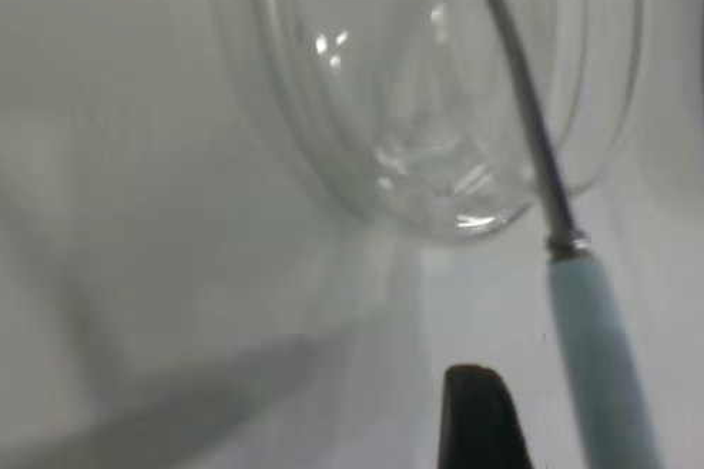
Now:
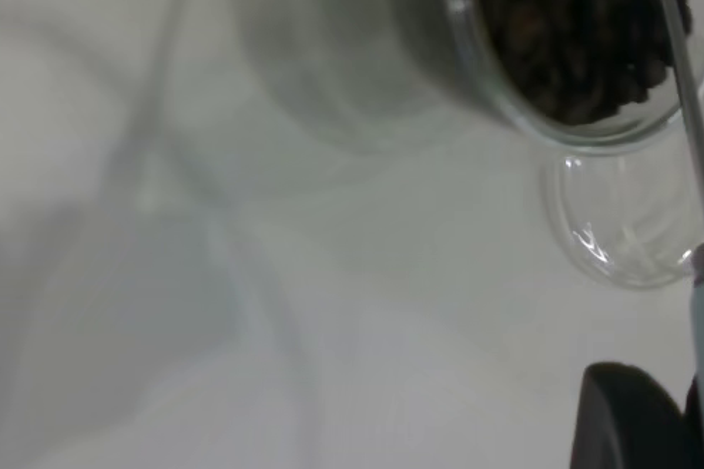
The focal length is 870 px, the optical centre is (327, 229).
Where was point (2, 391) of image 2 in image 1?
out of view
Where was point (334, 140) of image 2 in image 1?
out of view
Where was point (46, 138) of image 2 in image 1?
out of view
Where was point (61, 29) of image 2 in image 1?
out of view
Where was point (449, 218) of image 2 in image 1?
out of view
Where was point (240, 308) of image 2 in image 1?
out of view
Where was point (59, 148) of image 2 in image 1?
out of view
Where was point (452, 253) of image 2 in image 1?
out of view
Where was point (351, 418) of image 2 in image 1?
[40, 275]
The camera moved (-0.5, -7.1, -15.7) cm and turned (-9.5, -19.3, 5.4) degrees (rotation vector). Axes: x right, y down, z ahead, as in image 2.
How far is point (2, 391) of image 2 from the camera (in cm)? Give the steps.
Match in image 1: out of view, so can't triangulate
Estimated depth ≈ 22.2 cm
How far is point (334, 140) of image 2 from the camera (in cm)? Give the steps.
Match in image 1: out of view, so can't triangulate
Estimated depth ≈ 25.9 cm
